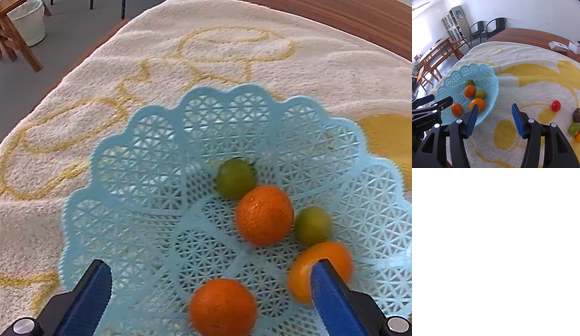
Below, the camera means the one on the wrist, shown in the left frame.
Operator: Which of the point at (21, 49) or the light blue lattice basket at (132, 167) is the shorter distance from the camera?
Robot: the light blue lattice basket at (132, 167)
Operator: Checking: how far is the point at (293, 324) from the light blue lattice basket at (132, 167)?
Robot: 14.7 centimetres
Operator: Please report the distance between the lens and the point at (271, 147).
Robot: 23.1 centimetres
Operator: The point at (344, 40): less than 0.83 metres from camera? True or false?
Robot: true
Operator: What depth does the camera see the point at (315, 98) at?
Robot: 29.9 centimetres
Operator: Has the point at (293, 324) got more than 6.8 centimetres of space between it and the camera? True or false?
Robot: true
